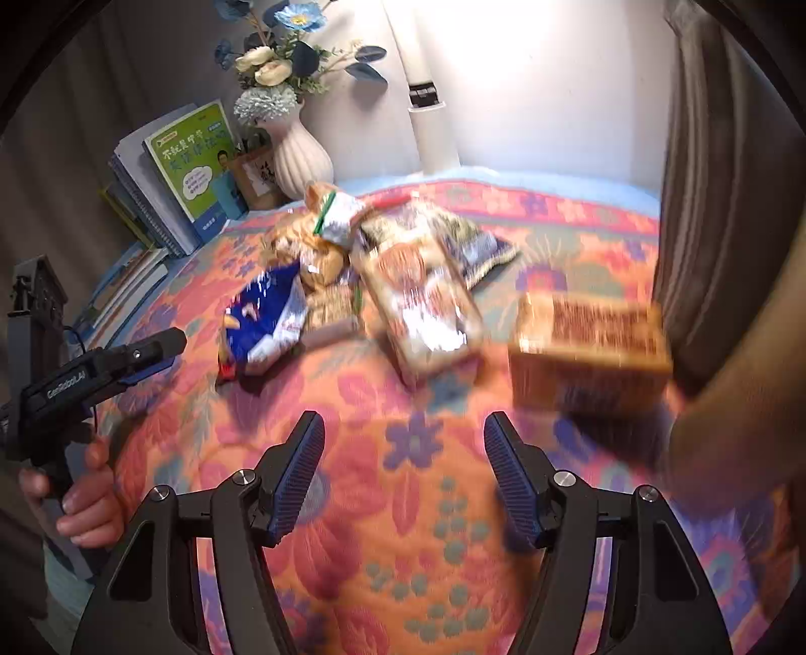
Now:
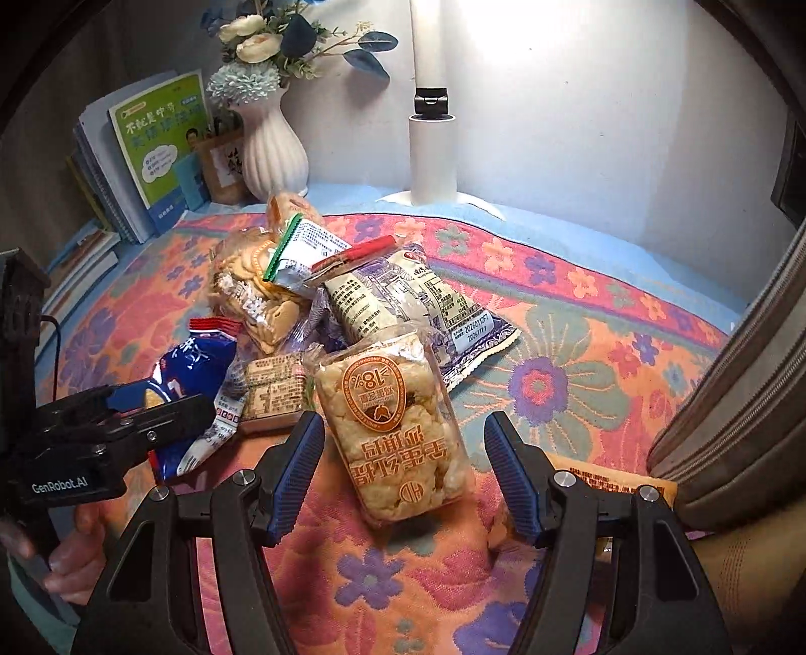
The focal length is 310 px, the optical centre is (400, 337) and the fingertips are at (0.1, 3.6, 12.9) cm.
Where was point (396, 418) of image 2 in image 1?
[420, 283]
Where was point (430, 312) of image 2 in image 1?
[443, 233]
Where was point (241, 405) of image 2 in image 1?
[302, 320]
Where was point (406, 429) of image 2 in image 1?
[428, 290]
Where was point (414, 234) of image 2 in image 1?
[427, 194]
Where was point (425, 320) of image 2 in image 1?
[439, 238]
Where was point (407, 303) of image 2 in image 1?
[424, 229]
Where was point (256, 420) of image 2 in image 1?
[314, 333]
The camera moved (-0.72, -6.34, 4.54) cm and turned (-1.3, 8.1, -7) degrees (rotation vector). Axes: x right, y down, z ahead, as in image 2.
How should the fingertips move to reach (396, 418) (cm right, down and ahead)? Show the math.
Match in image 1: (420, 283)
Lens distortion: small
Without the rotation = (420, 283) rotated by (1.3, -8.1, 7) degrees = (383, 276)
Parallax in y = 276 - 418 = -142 px
Pixels from centre = 276 - 337 = -61 px
Depth = (focal length · move down - pixels from centre · move ahead) / parallax = (310 · (-6.34) - (-61) · 4.54) / (-142) = (-1965.4 - (-276.94)) / (-142) = -1688.46 / (-142) = 11.9 cm
Right of the camera = (x - centre x) · depth / focal length = (396 - 400) · 11.9 / 310 = -0.2 cm
Down from the camera = (y - centre y) · depth / focal length = (418 - 337) · 11.9 / 310 = 3.1 cm
Offset = (right, down, depth) - fingertips = (-0.2, 3.1, 11.9) - (0.1, 3.6, 12.9) = (-0.3, -0.5, -1.0) cm
Between the fingers? yes
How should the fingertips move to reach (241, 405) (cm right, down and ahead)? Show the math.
Match in image 1: (302, 320)
Lens distortion: too large to triangulate
Depth by eye ≈ 15.0 cm
Right of the camera ≈ -8.7 cm
Down from the camera ≈ 3.7 cm
Offset = (right, down, depth) - fingertips = (-8.7, 3.7, 15.0) - (0.1, 3.6, 12.9) = (-8.8, 0.1, 2.1) cm
Between the fingers? no
